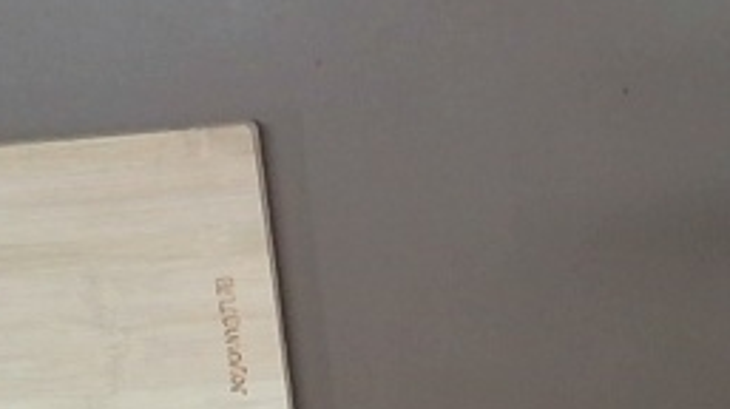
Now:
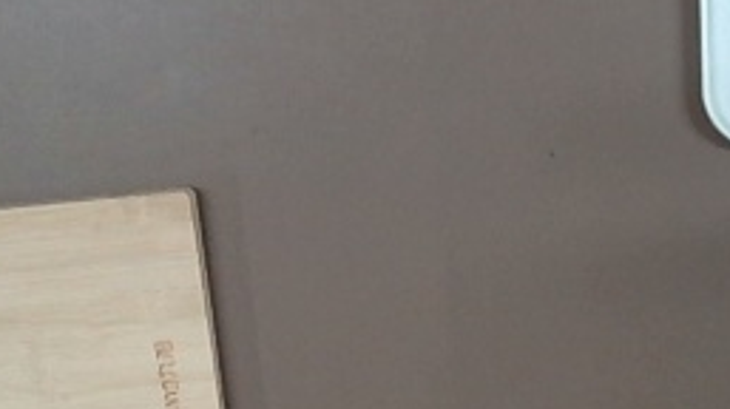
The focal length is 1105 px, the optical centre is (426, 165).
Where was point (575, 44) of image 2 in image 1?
out of view
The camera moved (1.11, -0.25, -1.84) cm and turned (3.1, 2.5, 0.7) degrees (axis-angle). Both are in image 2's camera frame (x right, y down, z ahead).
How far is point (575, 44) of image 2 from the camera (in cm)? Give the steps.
Same point in image 1: out of view, so can't triangulate
Depth by eye ≈ 61.4 cm
